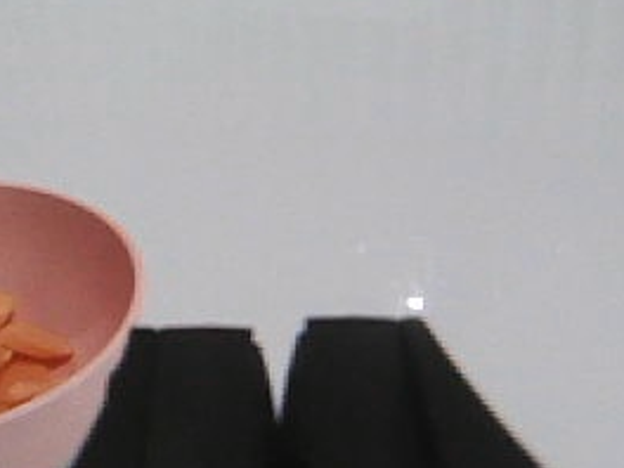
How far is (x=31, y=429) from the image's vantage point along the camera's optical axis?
12.31 inches

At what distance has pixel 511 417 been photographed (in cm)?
38.7

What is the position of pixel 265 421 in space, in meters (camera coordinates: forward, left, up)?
(0.101, 0.004, -0.016)

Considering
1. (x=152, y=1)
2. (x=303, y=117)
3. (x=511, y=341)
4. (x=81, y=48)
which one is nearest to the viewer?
(x=511, y=341)

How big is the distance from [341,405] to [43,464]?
9.43 inches

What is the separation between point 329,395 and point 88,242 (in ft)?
0.96

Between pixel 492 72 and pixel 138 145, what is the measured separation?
7.70 inches

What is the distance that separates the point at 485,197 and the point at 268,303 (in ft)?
0.39

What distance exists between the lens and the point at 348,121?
56.5cm

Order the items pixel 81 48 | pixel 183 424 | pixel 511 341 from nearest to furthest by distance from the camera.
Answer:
pixel 183 424 < pixel 511 341 < pixel 81 48

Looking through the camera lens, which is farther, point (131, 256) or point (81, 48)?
point (81, 48)

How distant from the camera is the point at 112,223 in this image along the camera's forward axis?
0.38 metres

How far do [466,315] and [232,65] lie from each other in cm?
24.6

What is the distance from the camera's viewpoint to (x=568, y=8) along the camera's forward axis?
0.69 m

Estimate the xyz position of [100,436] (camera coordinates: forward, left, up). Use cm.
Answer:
(9.7, 1.7, -1.6)

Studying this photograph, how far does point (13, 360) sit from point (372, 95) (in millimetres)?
267

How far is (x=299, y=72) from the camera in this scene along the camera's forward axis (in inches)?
24.14

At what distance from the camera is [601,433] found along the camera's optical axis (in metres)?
0.38

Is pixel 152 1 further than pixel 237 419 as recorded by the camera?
Yes

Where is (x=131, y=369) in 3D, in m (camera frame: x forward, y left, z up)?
(0.108, 0.017, -0.012)

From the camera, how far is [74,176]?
521 mm

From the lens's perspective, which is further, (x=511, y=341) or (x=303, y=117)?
(x=303, y=117)

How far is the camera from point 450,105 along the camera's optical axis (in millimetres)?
579
